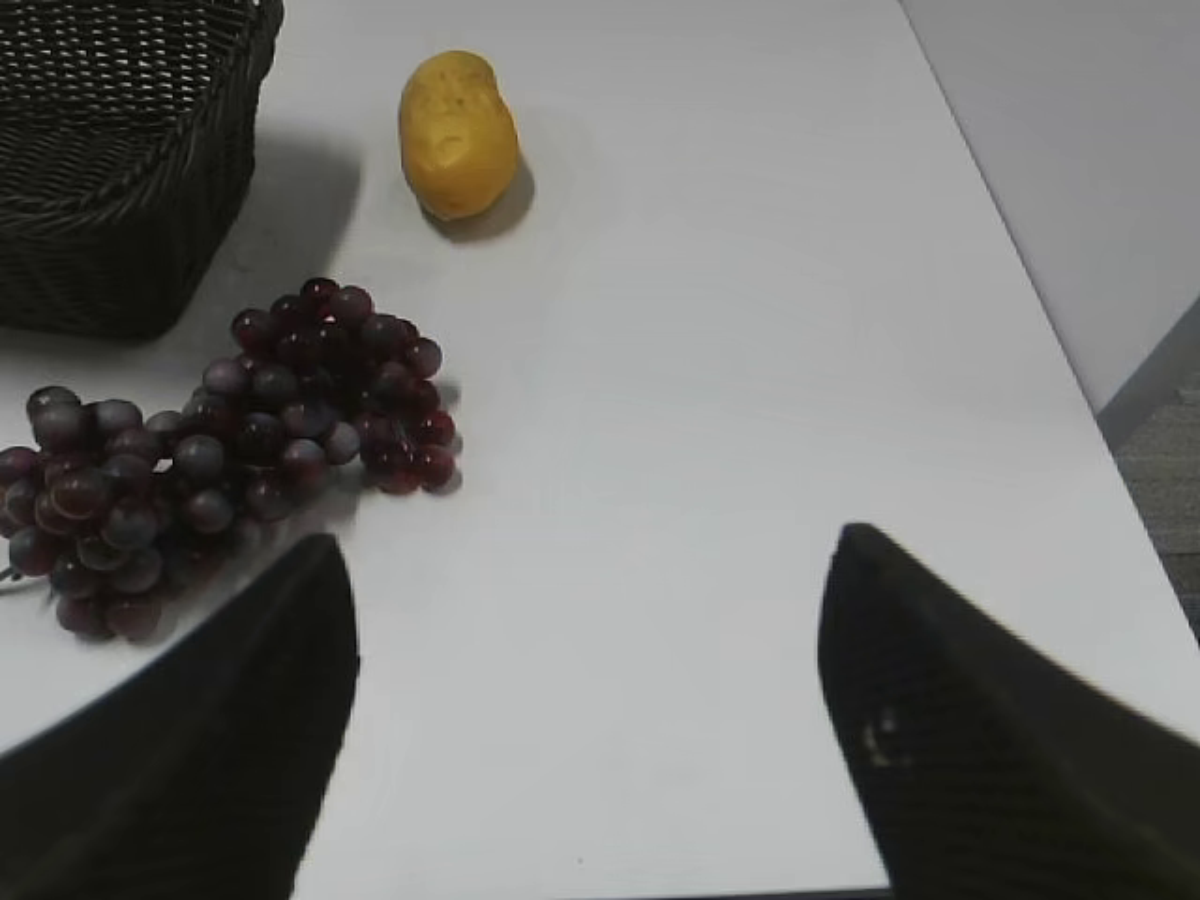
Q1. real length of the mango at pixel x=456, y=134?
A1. Around 0.087 m

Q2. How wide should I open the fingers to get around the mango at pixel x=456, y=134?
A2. Around 0.057 m

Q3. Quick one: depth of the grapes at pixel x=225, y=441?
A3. Around 0.311 m

